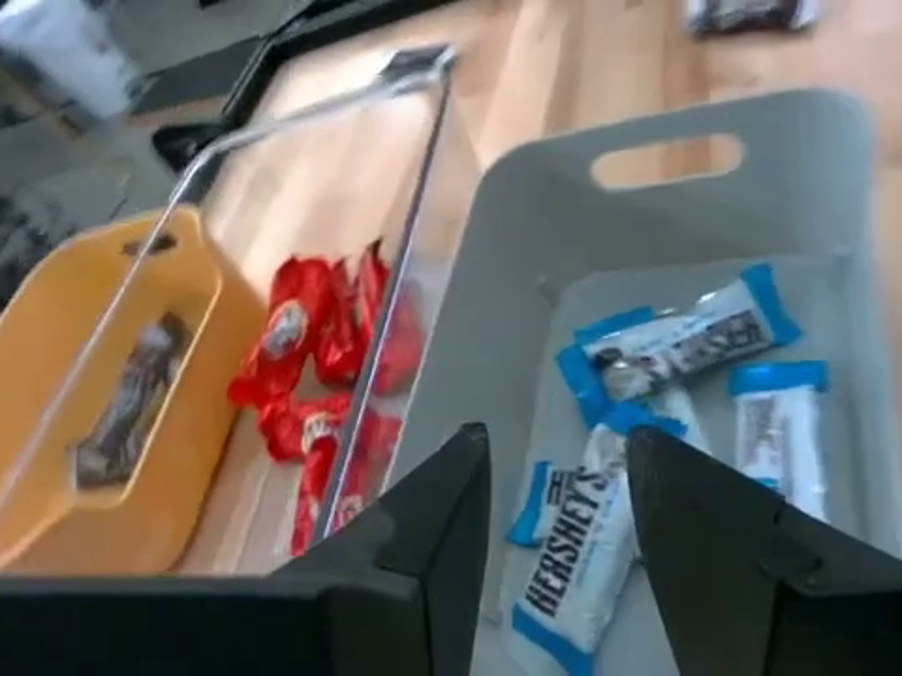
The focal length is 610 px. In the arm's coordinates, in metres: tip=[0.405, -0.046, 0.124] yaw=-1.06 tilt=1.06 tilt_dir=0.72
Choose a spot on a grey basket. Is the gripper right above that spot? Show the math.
Grey basket: pixel (581, 250)
Where the gripper would land: (673, 624)
Offset right in the picture ≈ -0.011 m
Offset up in the picture ≈ 0.158 m
Picture right, in the arm's axes = (cos(yaw), sin(yaw)) = (cos(-1.06), sin(-1.06)) = (0.489, -0.872)
Picture up, in the arm's axes = (-sin(yaw), cos(yaw)) = (0.872, 0.489)
Move = offset right × picture right + offset up × picture up = -0.011 × (0.489, -0.872) + 0.158 × (0.872, 0.489) = (0.132, 0.087) m
Target = tip + move = (0.405, -0.046) + (0.132, 0.087) = (0.537, 0.041) m
Distance to move = √(0.132² + 0.087²) = 0.158 m
Lined up (within 0.02 m)? 0.158 ≥ 0.02, so no
